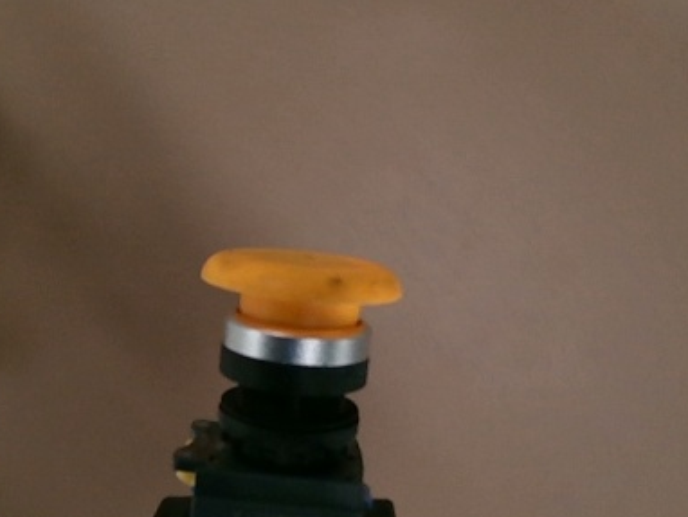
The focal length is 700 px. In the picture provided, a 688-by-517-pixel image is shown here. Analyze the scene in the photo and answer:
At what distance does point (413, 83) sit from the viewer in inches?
17.33

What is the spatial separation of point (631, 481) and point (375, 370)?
0.182 meters

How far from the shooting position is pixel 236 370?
14.0 cm

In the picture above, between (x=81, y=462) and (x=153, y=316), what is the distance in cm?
11.0

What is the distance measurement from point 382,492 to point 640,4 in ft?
1.141

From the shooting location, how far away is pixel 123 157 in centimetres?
44.2

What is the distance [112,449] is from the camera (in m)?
0.449

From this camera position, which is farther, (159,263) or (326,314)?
(159,263)

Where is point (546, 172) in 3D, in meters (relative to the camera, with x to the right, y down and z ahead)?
(0.127, -0.054, 0.443)

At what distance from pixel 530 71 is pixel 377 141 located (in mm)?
104

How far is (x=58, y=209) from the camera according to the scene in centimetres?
44.3

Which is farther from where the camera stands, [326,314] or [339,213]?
[339,213]

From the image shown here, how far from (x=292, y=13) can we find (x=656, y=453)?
36.4 centimetres

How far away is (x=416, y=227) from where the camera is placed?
0.444m

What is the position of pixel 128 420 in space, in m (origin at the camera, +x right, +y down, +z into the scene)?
(-0.141, 0.106, 0.449)

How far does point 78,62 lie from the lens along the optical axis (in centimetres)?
43.9

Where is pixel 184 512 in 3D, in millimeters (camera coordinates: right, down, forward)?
(-34, 55, 147)

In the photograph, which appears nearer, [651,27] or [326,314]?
[326,314]

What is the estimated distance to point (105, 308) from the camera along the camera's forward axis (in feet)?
1.462

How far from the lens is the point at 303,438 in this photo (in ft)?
0.438

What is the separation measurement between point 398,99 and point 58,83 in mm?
215
